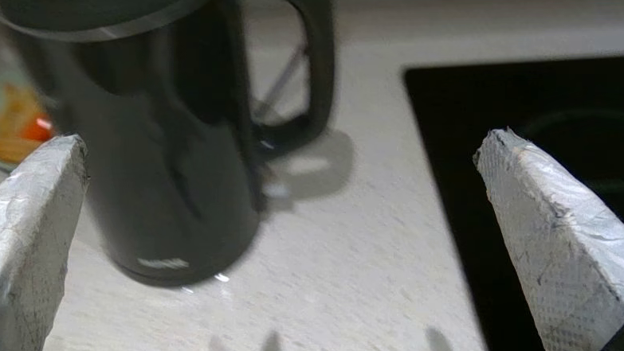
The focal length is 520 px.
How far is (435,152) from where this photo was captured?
504 millimetres

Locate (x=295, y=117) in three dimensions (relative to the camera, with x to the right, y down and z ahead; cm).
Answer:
(-1.3, -4.1, 36.7)

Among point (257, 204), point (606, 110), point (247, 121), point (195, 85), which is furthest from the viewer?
point (606, 110)

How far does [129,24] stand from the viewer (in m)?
0.24

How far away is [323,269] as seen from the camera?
42.4cm

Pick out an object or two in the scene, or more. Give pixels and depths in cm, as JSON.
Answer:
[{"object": "kettle", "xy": [157, 145], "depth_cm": 30.0}]

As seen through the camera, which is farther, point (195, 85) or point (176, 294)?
point (176, 294)

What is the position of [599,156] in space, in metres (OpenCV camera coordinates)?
(0.254, -0.017, 0.503)

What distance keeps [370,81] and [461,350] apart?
0.30 m

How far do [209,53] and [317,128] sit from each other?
0.10 metres

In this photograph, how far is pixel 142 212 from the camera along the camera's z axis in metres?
0.34

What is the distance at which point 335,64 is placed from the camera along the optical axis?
1.062 feet

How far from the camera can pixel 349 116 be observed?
0.54 m

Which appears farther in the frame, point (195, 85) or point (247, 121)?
point (247, 121)

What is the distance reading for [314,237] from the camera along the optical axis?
17.46 inches

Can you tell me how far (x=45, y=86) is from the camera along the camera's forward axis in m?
0.27

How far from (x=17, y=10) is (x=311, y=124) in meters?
0.19

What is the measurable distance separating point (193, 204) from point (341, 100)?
0.832 ft
